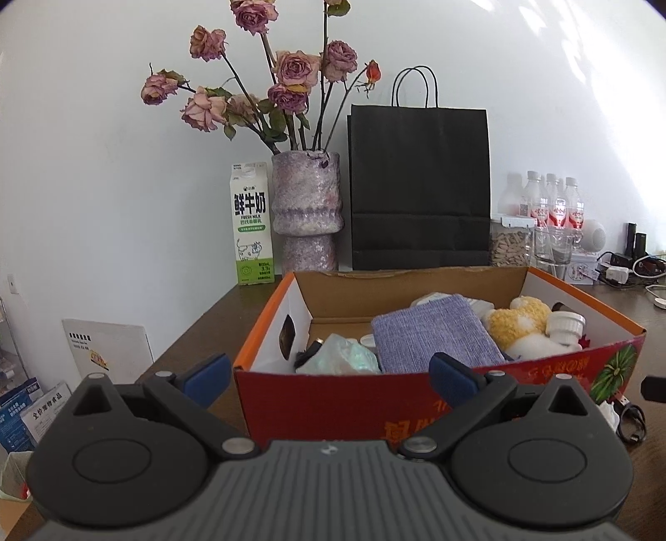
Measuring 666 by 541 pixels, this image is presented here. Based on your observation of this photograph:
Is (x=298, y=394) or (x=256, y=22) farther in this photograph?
(x=256, y=22)

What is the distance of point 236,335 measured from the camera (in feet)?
1.260

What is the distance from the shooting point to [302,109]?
17.40 inches

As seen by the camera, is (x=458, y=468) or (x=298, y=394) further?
(x=298, y=394)

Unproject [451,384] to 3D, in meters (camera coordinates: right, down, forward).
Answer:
(0.048, 0.042, 0.111)

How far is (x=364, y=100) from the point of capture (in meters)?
0.573

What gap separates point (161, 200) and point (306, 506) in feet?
2.558

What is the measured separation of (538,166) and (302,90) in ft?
1.830

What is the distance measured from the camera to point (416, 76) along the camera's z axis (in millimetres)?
544

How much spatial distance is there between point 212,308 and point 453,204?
0.447 metres

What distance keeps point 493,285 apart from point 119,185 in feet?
2.842

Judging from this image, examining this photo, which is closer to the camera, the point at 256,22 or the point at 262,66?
the point at 256,22

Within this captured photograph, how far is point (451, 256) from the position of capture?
0.538 metres

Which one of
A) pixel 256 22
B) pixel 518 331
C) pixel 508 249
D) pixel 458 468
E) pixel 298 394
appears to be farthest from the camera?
pixel 508 249

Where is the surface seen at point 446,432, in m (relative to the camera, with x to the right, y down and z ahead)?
(0.027, 0.036, 0.063)

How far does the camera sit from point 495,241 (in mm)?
530

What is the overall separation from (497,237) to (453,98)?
31.9 centimetres

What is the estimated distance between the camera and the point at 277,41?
54.4 cm

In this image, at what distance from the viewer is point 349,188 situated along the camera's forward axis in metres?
0.540

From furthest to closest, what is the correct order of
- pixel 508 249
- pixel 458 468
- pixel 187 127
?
pixel 187 127 → pixel 508 249 → pixel 458 468

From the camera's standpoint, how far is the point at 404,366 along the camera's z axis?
0.234 meters

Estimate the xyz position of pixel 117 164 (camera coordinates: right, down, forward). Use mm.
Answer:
(-567, -304, 645)
